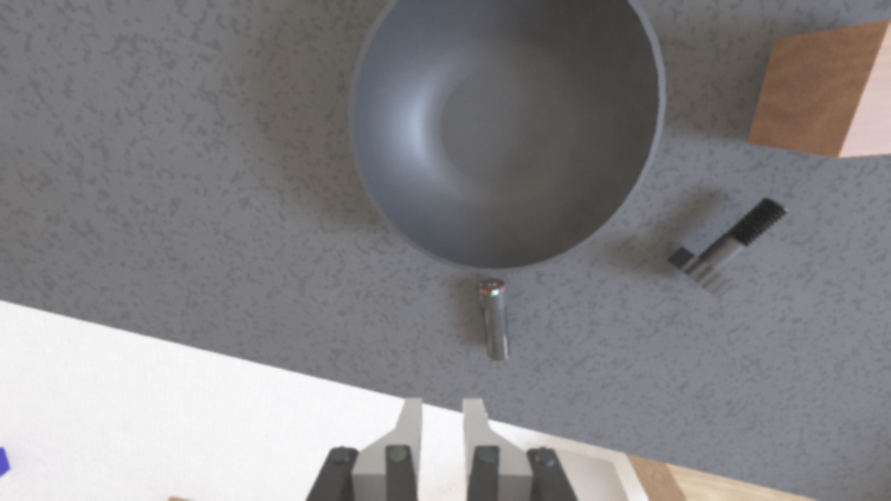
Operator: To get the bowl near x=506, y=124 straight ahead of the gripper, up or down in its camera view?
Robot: In the picture, up.
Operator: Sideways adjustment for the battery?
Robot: Looks like 1.5 inches to the right.
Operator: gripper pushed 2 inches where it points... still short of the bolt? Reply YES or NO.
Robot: YES
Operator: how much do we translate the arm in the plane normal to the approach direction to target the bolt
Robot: Shift it 7.2 inches to the right and 0.4 inches up.
